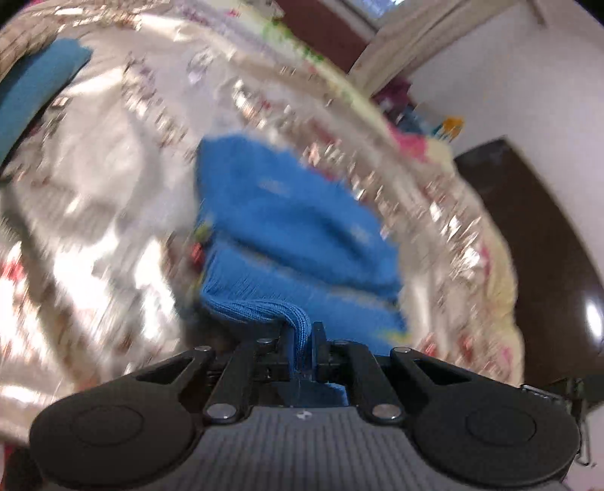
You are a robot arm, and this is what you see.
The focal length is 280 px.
What's the camera depth reading for the small blue knit garment at (295, 234) in mm? Format: JSON
Answer: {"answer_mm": 316}
What's nearer the camera in this picture, the dark door at (535, 241) or the white patterned bed cover at (98, 211)? Format: JSON
Answer: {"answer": "white patterned bed cover"}
Please tell me whether point (209, 53) or point (429, 196) is farther from the camera. Format: JSON
Answer: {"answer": "point (429, 196)"}
Depth estimate for point (458, 55), please. Measure in mm. Format: JSON
Answer: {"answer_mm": 1589}
